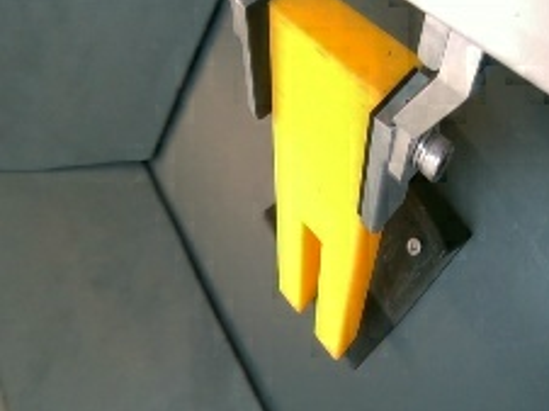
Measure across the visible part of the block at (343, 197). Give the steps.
Real size ≈ 16.3 cm
Edge pixels: (343, 3), (343, 351)
Size in pixels = 351 - 3 = 348 px
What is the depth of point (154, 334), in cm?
38.7
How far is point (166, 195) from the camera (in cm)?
44.4
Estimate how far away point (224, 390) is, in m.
0.37
